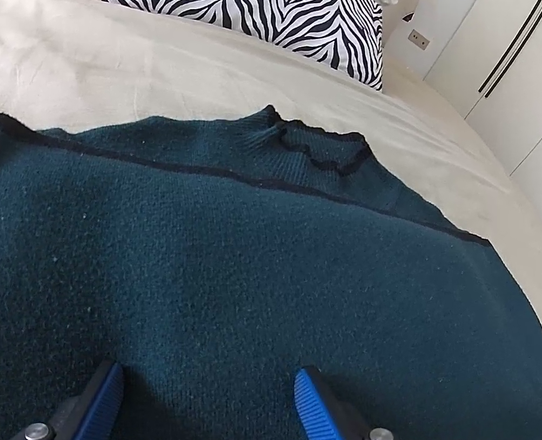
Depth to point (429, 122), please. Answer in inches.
27 in

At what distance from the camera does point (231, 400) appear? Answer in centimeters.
11 cm

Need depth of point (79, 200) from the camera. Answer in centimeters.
13 cm

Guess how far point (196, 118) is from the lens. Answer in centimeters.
24 cm

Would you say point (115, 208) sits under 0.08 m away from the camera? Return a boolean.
False

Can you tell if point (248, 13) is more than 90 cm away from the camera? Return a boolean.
False

